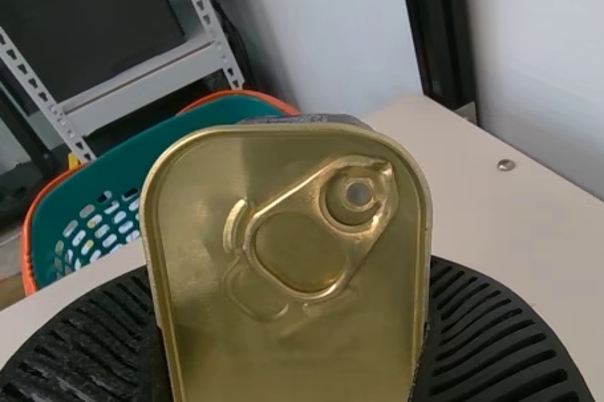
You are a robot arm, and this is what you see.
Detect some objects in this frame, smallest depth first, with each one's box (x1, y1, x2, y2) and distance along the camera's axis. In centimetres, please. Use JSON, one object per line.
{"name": "green plastic basket", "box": [23, 94, 284, 292], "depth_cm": 74.8}
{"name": "white metal shelf", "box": [60, 28, 224, 135], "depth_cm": 114.3}

